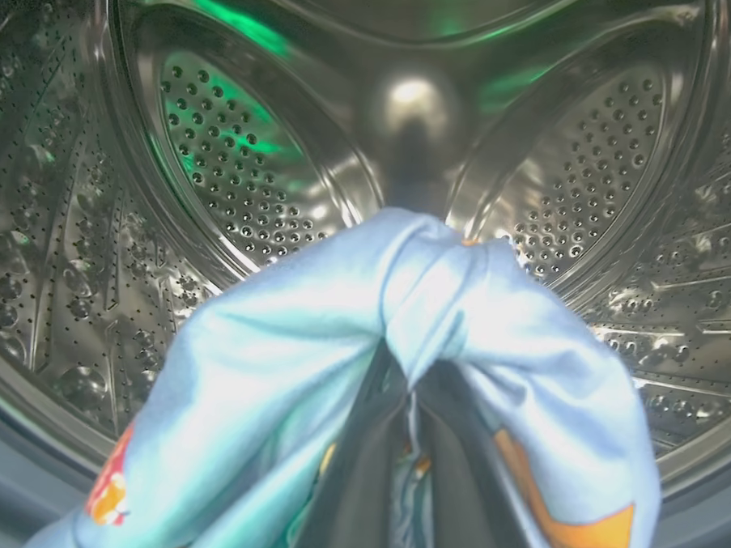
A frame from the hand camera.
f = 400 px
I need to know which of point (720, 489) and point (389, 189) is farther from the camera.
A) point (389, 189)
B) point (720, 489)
A)
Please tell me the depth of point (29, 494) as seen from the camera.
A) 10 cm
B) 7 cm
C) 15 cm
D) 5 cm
C)
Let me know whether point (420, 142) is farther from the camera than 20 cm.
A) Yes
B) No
A)
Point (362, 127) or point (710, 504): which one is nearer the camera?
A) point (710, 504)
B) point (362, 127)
A)
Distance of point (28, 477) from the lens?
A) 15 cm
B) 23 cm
A)
